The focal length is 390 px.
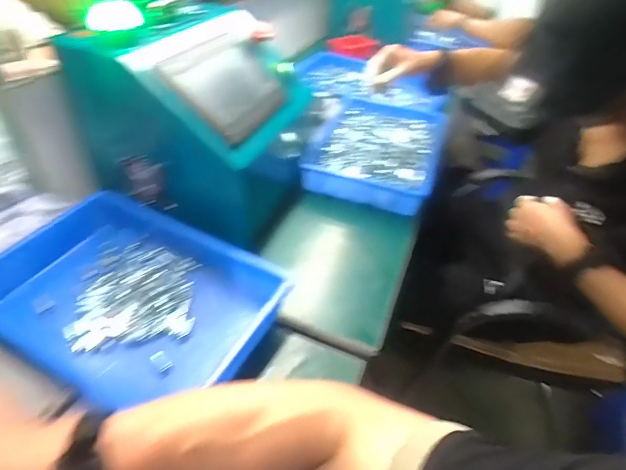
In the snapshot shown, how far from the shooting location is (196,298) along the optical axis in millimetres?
558

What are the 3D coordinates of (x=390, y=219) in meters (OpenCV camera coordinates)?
(0.149, -0.030, 0.767)

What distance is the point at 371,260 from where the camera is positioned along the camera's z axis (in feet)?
2.758

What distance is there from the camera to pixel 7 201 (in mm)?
577

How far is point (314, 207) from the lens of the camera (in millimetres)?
837

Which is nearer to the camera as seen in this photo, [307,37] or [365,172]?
[365,172]

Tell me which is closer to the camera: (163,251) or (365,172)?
(163,251)

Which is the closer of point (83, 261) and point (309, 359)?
point (309, 359)

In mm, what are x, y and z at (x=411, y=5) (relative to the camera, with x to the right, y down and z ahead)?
(352, -820, 1416)

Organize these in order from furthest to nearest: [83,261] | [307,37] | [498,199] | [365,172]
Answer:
[307,37] > [498,199] > [365,172] > [83,261]

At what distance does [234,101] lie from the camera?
55.8 centimetres

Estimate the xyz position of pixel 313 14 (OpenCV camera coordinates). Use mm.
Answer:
(-1, -876, 1564)

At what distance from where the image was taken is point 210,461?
11.54 inches

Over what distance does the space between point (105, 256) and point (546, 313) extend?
0.894 m

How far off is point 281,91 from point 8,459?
58.9cm

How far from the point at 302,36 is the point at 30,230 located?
141.3cm

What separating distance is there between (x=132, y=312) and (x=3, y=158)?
380 millimetres

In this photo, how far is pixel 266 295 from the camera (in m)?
0.547

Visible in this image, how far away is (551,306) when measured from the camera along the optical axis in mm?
865

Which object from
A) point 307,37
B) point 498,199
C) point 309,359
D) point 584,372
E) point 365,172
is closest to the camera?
point 309,359

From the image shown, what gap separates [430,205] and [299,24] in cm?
102.1

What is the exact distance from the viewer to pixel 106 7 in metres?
0.498
